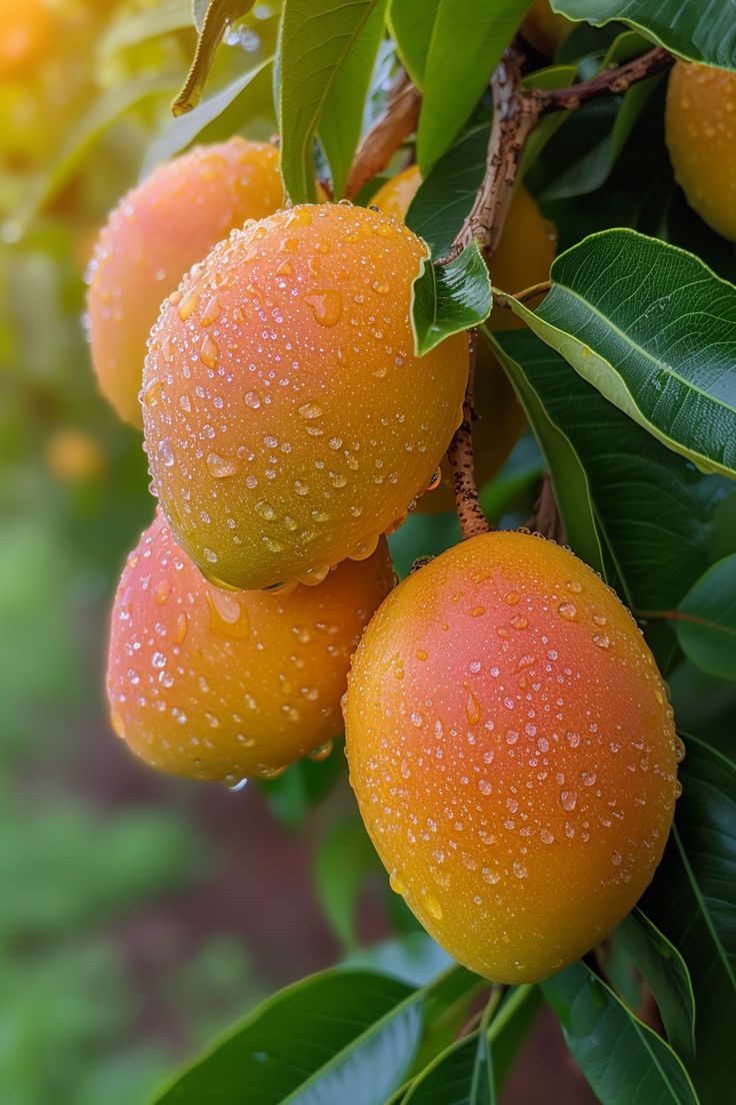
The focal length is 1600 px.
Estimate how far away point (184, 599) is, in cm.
42.1
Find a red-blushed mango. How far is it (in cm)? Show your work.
Pixel: (511, 752)
Endpoints: (484, 535), (537, 977)
Apparent size = √((537 - 484)² + (977 - 535)²) = 445 px
Physical size ≈ 10.7 cm
Depth = focal length · physical size / apparent size = 1600 · 10.7 / 445 = 38.5 cm
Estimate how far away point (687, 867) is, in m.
0.44
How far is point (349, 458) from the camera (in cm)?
37.8
